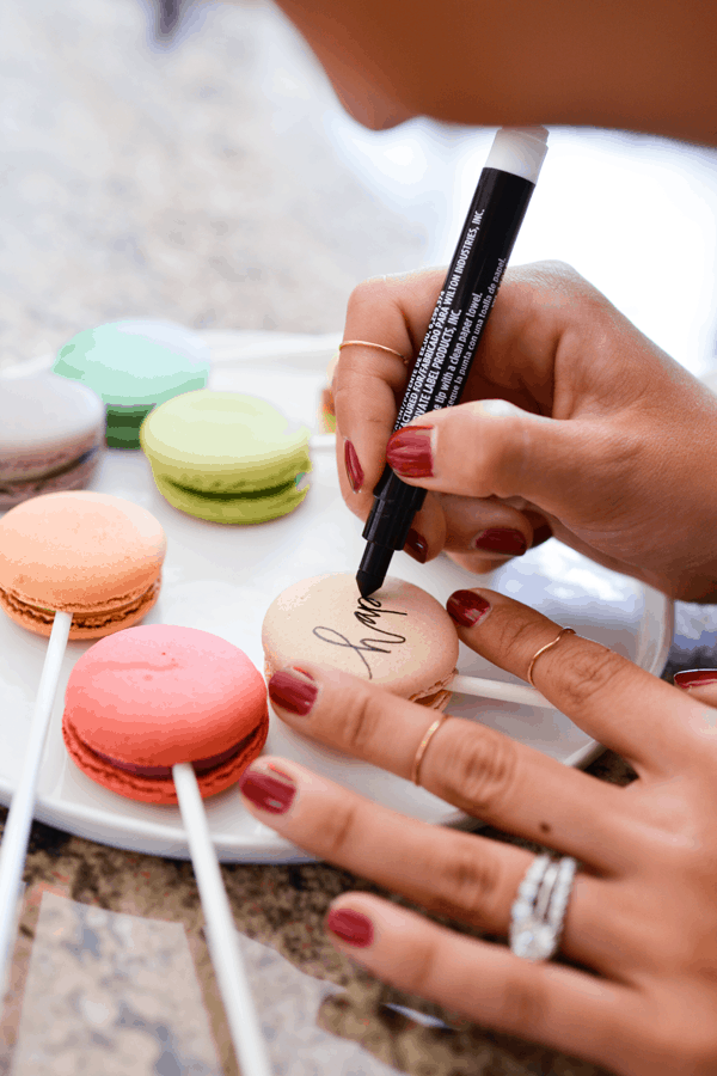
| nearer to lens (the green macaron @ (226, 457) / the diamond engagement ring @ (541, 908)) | The diamond engagement ring |
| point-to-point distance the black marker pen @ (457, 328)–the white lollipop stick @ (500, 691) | 3.4in |
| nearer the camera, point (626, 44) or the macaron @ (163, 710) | Point (626, 44) |
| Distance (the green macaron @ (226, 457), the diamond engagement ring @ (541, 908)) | 5.9in |
